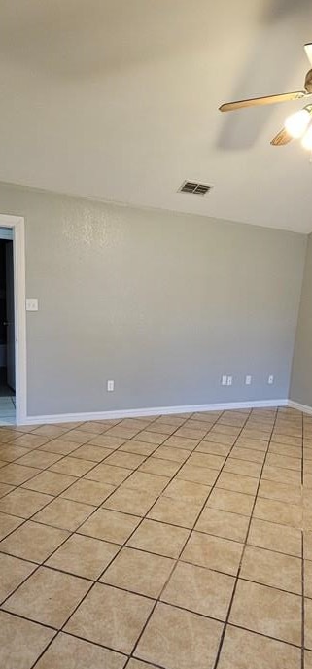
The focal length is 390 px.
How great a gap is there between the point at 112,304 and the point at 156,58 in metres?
2.14

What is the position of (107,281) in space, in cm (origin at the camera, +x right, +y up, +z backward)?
(-50, 52, -408)

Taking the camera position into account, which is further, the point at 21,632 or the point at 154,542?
the point at 154,542

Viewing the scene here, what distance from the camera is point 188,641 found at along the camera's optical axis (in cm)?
141

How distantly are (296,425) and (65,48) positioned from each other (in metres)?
3.98

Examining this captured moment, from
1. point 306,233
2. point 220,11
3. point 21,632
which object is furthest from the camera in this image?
point 306,233

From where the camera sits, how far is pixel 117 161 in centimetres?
349

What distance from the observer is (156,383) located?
445cm

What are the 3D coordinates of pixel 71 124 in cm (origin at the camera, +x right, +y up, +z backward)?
(-63, 153, -305)

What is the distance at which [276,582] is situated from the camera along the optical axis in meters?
1.77

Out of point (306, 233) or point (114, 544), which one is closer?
point (114, 544)

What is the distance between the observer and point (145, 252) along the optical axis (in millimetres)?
4226

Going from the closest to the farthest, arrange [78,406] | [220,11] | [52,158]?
[220,11] → [52,158] → [78,406]

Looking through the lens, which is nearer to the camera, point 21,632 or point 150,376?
point 21,632

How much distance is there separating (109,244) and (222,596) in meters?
3.27

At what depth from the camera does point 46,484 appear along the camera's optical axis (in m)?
2.63

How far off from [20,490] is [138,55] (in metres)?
2.85

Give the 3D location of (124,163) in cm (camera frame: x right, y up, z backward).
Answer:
(-27, 145, -353)

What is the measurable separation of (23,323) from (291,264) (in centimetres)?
335

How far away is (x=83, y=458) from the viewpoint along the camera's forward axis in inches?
123

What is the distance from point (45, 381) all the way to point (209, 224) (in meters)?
2.50

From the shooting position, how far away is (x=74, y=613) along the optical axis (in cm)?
152

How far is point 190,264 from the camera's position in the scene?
4458 millimetres
